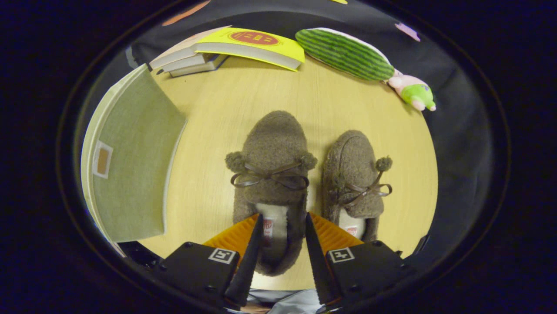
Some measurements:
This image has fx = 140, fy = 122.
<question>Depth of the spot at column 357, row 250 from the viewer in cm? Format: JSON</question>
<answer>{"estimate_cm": 6.1}</answer>
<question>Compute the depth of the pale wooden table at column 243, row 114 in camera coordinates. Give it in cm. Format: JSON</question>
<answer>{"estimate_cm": 23.3}</answer>
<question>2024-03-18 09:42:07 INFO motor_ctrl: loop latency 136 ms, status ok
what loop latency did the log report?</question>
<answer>the log reported a loop latency of 136 ms.</answer>
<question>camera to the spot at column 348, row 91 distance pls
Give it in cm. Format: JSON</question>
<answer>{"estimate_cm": 28.9}</answer>
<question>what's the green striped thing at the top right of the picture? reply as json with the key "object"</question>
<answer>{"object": "long plush toy"}</answer>
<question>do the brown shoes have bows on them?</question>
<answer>yes, they have little bows on top.</answer>
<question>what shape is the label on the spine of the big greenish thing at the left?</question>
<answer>it's rectangular.</answer>
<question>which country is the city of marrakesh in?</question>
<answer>morocco</answer>
